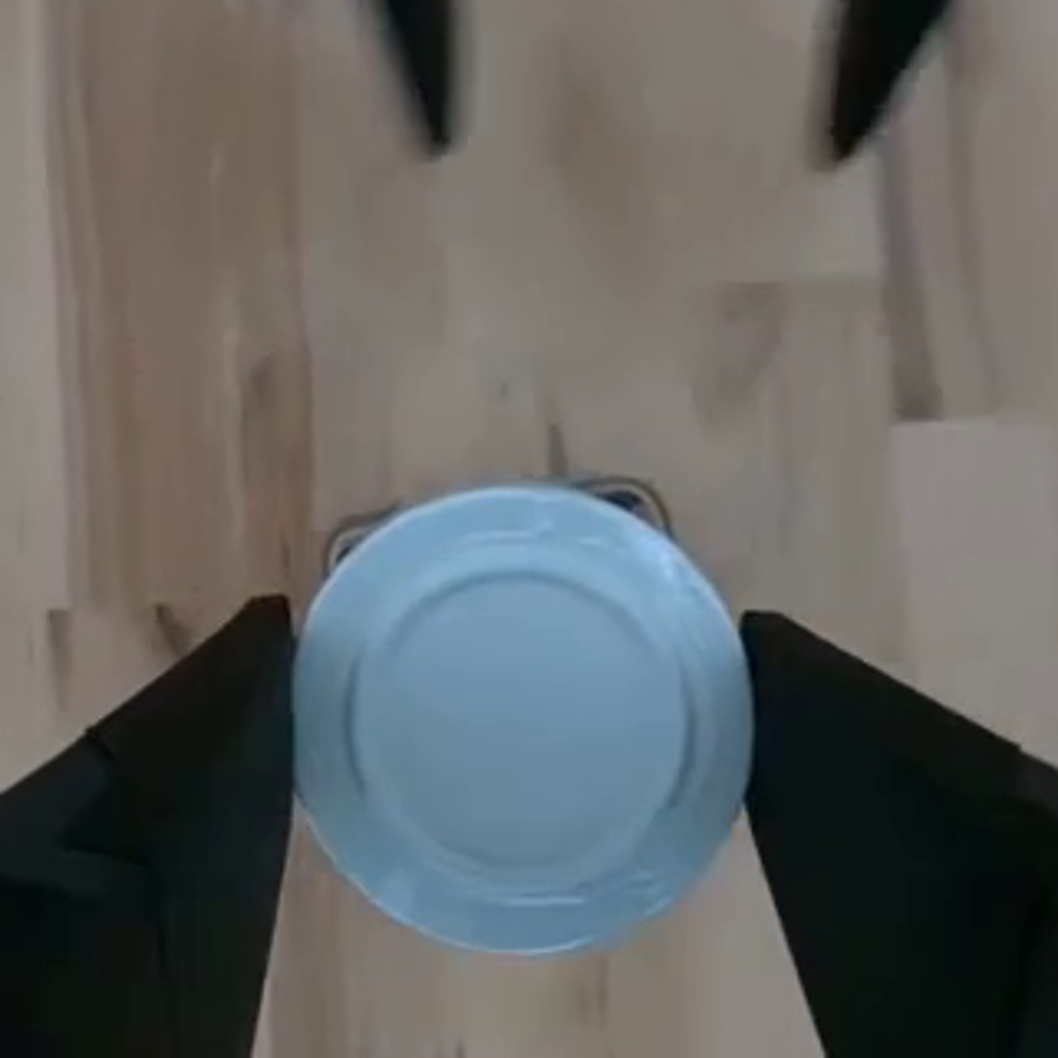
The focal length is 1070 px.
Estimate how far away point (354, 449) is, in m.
0.22
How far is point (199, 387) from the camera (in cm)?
22.2
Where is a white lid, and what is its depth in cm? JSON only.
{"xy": [522, 657], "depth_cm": 9.9}
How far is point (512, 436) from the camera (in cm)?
22.0
